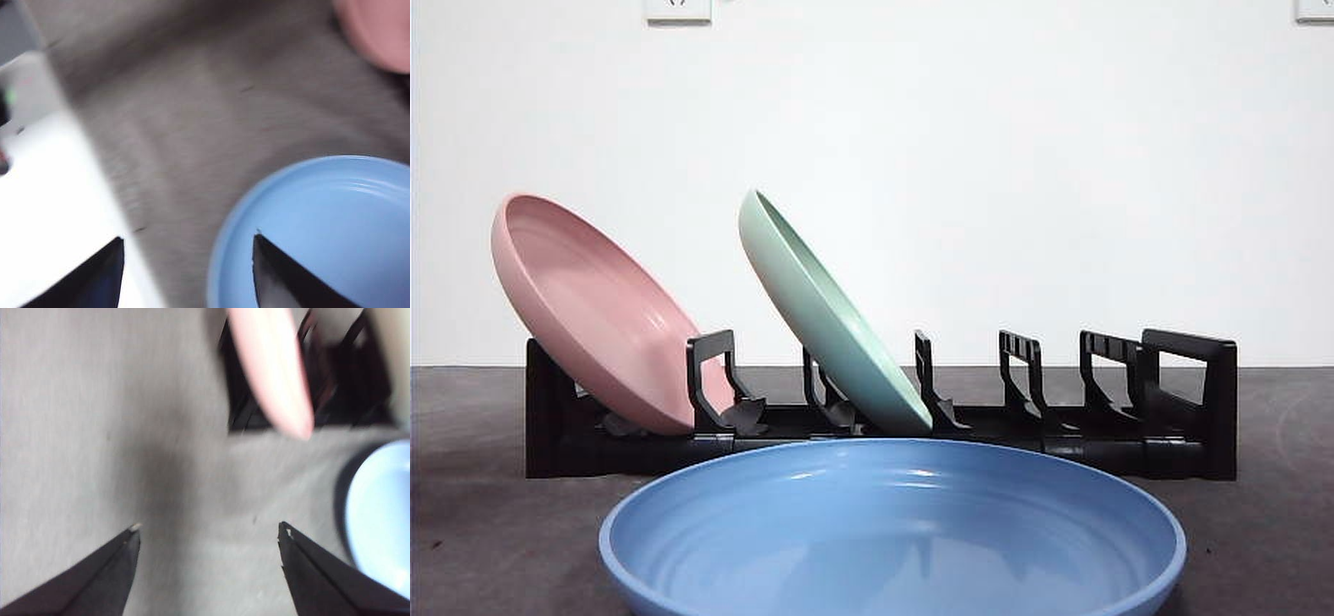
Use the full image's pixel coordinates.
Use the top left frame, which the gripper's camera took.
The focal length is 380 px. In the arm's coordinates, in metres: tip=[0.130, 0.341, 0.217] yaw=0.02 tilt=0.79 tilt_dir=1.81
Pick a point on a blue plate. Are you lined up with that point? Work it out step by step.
Blue plate: pixel (341, 251)
Spot straight below the gripper: (237, 286)
Gap right in the picture ~ 0.079 m
Gap up in the picture ~ 0.025 m
Picture right, in the arm's axes = (cos(yaw), sin(yaw)) = (cos(0.02), sin(0.02)) = (1.000, 0.020)
Picture up, in the arm's axes = (-sin(yaw), cos(yaw)) = (-0.020, 1.000)
Move = gap right * picture right + gap up * picture up = 0.079 * (1.000, 0.020) + 0.025 * (-0.020, 1.000) = (0.079, 0.027) m
Goal = tip + move = (0.130, 0.341) + (0.079, 0.027) = (0.209, 0.368) m
Length of the move = sqrt(0.079**2 + 0.027**2) = 0.083 m
Lined up (within 0.02 m)? 0.083 >= 0.02, so no
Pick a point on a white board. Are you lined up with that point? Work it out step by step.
White board: pixel (20, 243)
Spot straight below the gripper: (237, 286)
Gap right in the picture ~ -0.186 m
Gap up in the picture ~ 0.037 m
Picture right, in the arm's axes = (cos(yaw), sin(yaw)) = (cos(0.02), sin(0.02)) = (1.000, 0.020)
Picture up, in the arm's axes = (-sin(yaw), cos(yaw)) = (-0.020, 1.000)
Move = gap right * picture right + gap up * picture up = -0.186 * (1.000, 0.020) + 0.037 * (-0.020, 1.000) = (-0.187, 0.033) m
Goal = tip + move = (0.130, 0.341) + (-0.187, 0.033) = (-0.057, 0.374) m
Length of the move = sqrt((-0.187)**2 + 0.033**2) = 0.190 m
Lined up (within 0.02 m)? 0.190 >= 0.02, so no
